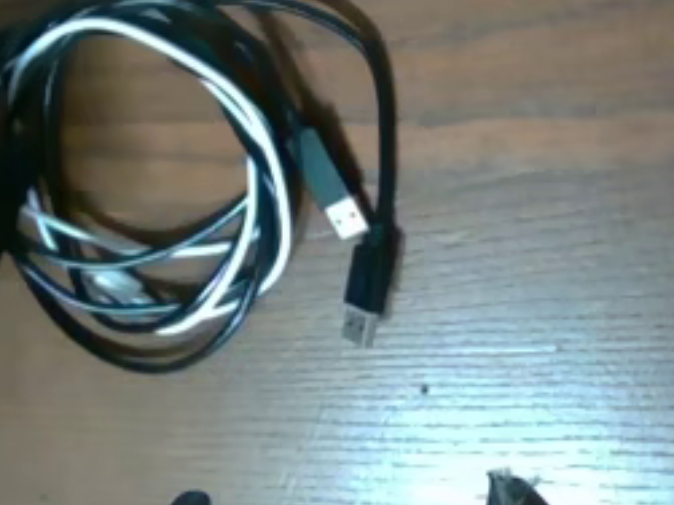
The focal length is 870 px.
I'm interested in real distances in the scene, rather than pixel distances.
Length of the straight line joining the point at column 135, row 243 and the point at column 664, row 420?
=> approx. 20 cm
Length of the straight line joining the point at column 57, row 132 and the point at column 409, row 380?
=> approx. 17 cm
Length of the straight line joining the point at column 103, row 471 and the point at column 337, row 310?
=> approx. 13 cm
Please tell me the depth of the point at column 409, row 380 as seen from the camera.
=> approx. 31 cm
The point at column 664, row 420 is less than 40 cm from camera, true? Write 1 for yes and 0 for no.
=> 1
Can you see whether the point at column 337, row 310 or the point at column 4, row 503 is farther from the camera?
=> the point at column 4, row 503
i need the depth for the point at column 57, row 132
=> approx. 34 cm
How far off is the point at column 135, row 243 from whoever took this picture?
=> approx. 34 cm
